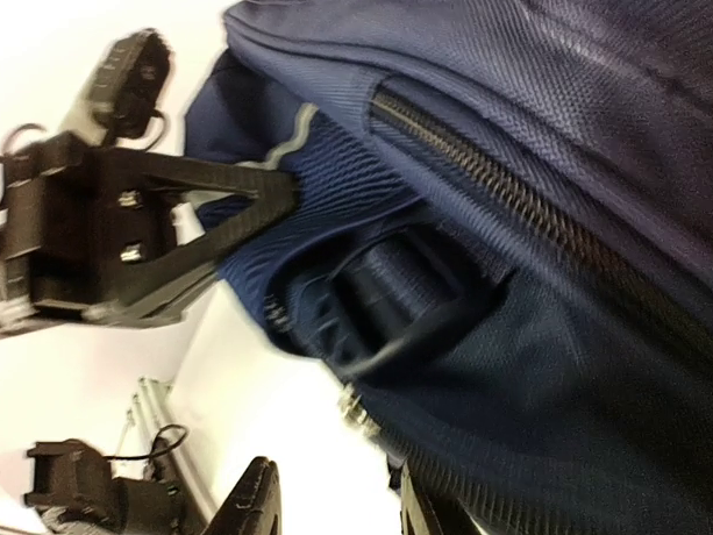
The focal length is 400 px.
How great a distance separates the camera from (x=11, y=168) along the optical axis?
0.105 m

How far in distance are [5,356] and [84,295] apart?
43.2 cm

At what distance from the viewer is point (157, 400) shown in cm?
46.1

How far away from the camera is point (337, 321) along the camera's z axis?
109 millimetres

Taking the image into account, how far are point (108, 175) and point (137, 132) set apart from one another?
5.2cm

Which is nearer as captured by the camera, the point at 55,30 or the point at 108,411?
the point at 55,30

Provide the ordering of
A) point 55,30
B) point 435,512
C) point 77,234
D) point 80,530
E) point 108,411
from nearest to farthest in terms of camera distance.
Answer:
point 435,512, point 77,234, point 80,530, point 55,30, point 108,411

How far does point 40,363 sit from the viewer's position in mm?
389

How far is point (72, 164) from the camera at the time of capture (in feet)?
0.372

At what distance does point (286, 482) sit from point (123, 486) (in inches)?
6.50

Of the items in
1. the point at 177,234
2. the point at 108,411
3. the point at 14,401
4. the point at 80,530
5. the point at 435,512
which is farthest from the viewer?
the point at 108,411

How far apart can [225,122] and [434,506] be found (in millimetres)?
166

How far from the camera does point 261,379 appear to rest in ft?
1.127

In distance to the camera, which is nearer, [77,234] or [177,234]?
[77,234]

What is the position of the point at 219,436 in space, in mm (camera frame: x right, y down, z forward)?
(-134, 165, 353)

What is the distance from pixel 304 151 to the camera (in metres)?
0.143

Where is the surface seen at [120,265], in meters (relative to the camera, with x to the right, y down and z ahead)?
(-0.084, -0.001, 0.126)

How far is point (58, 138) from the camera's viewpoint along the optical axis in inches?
4.41

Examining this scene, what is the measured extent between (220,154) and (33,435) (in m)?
0.546

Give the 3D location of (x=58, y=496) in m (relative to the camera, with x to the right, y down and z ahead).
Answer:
(-0.236, 0.182, 0.221)

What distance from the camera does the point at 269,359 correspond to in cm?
34.6

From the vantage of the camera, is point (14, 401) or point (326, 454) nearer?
point (326, 454)

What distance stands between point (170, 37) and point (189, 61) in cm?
3.8
